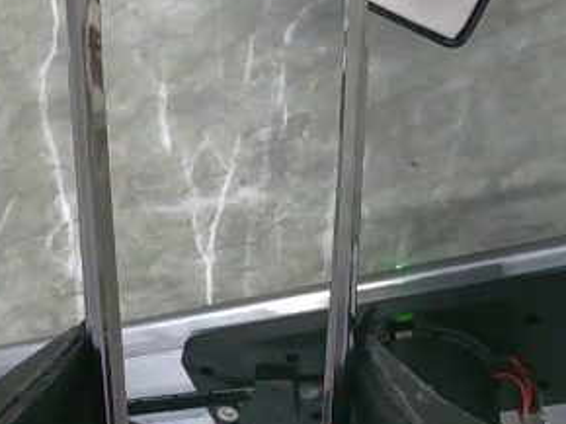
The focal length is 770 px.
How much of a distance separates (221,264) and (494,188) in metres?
0.113

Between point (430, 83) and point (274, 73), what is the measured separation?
53 mm

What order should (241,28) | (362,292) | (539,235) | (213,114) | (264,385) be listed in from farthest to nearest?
(264,385) > (362,292) > (539,235) > (213,114) > (241,28)

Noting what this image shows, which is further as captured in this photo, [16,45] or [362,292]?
[362,292]

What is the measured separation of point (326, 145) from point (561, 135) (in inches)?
3.21

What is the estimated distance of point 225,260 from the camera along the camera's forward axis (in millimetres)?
316

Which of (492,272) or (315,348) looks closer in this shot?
(492,272)

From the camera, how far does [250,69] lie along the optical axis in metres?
0.265

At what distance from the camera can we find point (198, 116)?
0.908 ft

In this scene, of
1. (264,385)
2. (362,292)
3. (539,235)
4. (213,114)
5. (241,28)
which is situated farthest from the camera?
(264,385)

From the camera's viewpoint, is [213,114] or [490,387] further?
[490,387]

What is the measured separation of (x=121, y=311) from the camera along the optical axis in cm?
33.9

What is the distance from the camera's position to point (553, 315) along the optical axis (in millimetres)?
309

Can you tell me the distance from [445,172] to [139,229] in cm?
12.3

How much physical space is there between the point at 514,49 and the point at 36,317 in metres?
0.233

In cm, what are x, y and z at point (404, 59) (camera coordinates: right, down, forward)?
(4.0, -5.0, 25.8)

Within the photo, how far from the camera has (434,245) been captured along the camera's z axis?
11.95 inches

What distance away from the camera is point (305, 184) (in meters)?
0.291

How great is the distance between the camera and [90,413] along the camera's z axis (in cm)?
13.6

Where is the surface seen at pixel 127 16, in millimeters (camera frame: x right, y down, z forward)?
(-52, -65, 256)

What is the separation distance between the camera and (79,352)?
128 millimetres

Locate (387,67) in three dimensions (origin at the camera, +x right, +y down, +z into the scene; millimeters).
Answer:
(35, -48, 261)
